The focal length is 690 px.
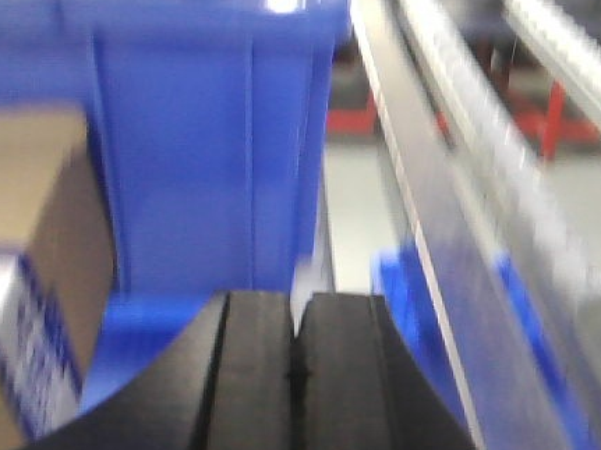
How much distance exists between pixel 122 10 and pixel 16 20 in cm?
4.2

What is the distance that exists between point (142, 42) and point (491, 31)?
833mm

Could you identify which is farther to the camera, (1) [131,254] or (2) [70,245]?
(1) [131,254]

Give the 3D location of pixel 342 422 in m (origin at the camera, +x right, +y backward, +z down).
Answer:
(0.005, -0.084, 0.024)

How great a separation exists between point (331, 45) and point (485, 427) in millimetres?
200

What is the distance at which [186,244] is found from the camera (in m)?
0.35

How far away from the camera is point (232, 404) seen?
89 mm

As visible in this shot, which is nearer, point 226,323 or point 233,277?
point 226,323

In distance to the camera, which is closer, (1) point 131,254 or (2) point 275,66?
(2) point 275,66

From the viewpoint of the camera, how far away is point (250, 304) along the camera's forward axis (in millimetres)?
115

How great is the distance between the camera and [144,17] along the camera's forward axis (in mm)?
277

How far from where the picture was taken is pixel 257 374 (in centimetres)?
9.5

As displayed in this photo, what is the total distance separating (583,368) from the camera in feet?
1.25

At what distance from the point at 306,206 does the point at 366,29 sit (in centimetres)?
42.9

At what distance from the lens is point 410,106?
1.923ft

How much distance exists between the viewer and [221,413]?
0.09 m

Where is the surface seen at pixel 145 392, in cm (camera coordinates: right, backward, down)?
(-1.9, -8.6, 2.1)
